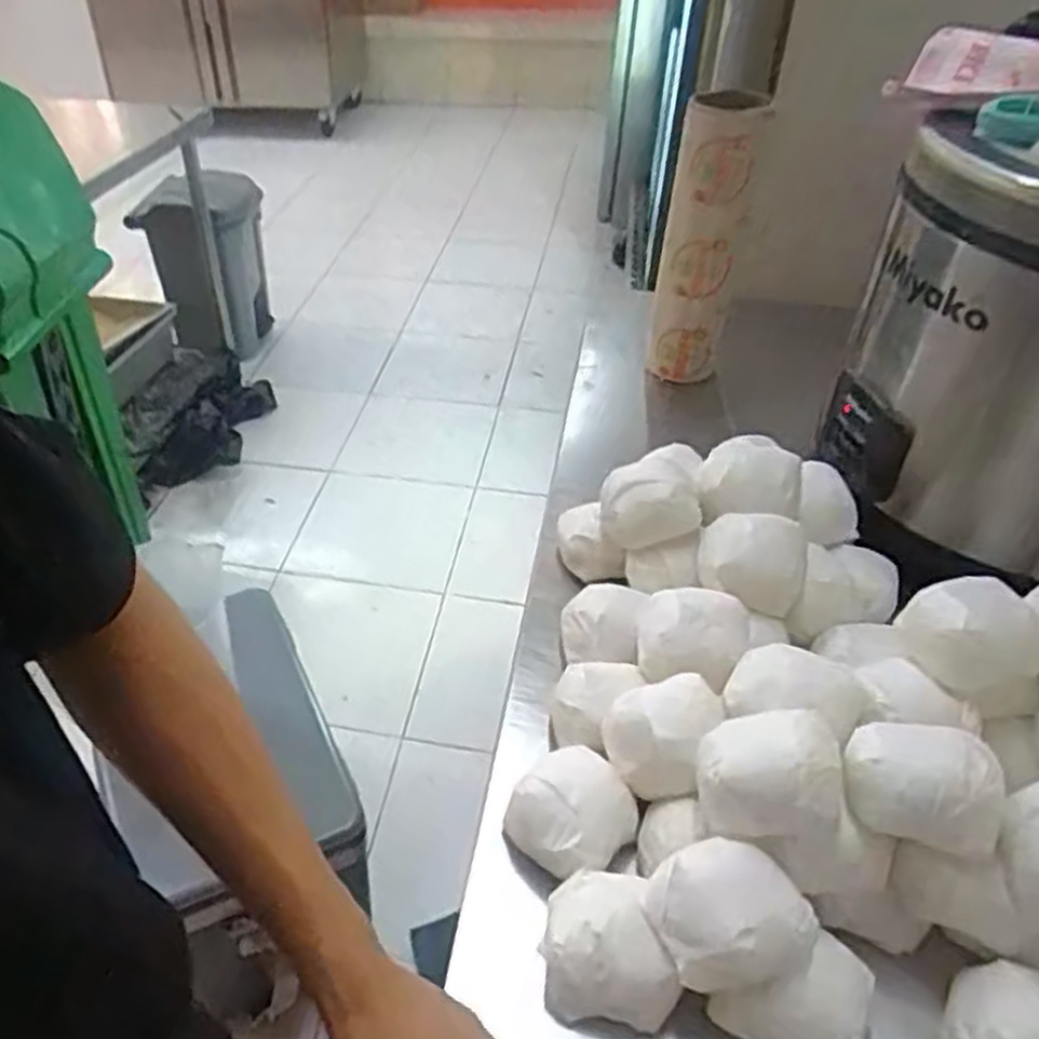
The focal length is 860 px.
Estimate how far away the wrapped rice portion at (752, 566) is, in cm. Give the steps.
Opposite edges: (696, 566), (807, 566)
Real span: about 9.1 cm
Apparent span = 807 - 696 = 111 px
Depth = focal length * real span / apparent span = 860 * 9.1 / 111 = 70.5 cm
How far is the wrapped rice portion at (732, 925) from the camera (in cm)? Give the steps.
Opposite edges: (693, 843), (765, 983)
Real span: about 9.2 cm
Apparent span = sqrt((765 - 693)^2 + (983 - 843)^2) = 157 px
Depth = focal length * real span / apparent span = 860 * 9.2 / 157 = 50.4 cm
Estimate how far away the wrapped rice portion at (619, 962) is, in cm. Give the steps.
Opposite edges: (610, 872), (610, 1022)
Real span: about 9.2 cm
Apparent span = 1022 - 872 = 150 px
Depth = focal length * real span / apparent span = 860 * 9.2 / 150 = 52.7 cm
